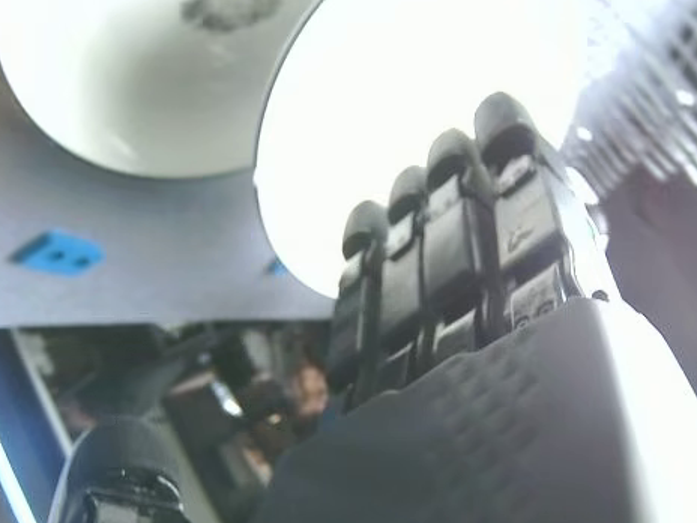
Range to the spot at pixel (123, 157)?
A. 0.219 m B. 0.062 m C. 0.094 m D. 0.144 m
A. 0.219 m
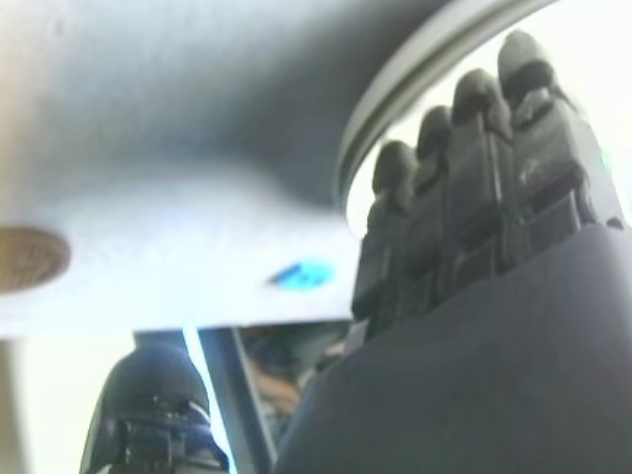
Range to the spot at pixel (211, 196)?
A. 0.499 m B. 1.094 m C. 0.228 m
C. 0.228 m
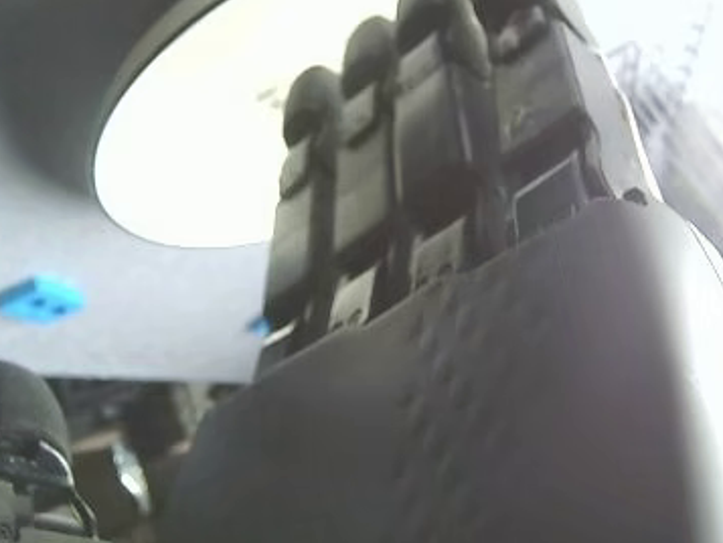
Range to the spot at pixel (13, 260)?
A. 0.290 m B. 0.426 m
A. 0.290 m
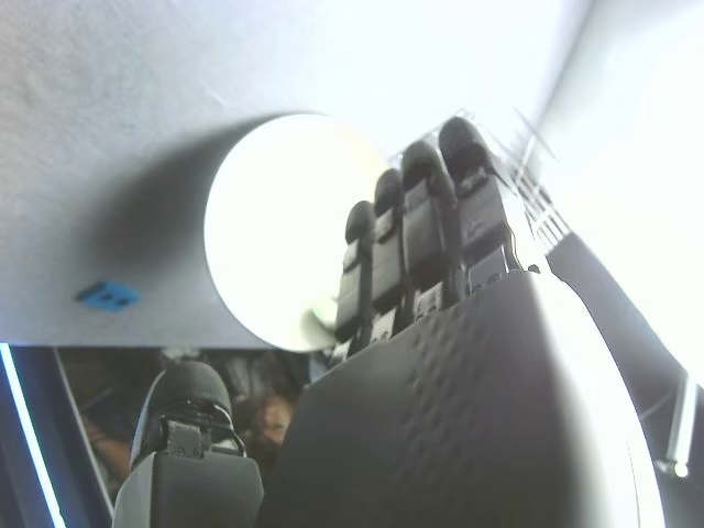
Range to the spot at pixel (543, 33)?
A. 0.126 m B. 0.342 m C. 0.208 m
B. 0.342 m
